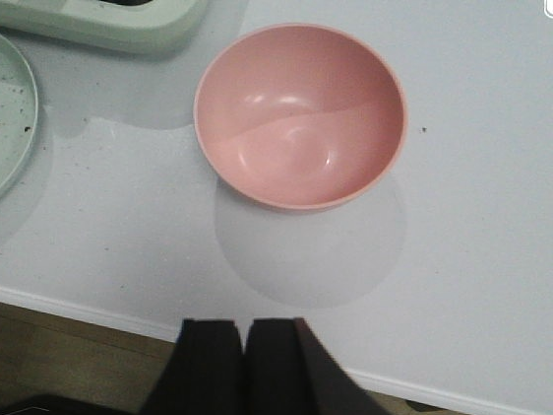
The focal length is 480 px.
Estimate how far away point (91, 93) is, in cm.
38.4
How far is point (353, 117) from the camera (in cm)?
34.3
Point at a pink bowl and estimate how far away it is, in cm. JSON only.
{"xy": [300, 113], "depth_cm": 35.6}
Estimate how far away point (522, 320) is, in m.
0.319
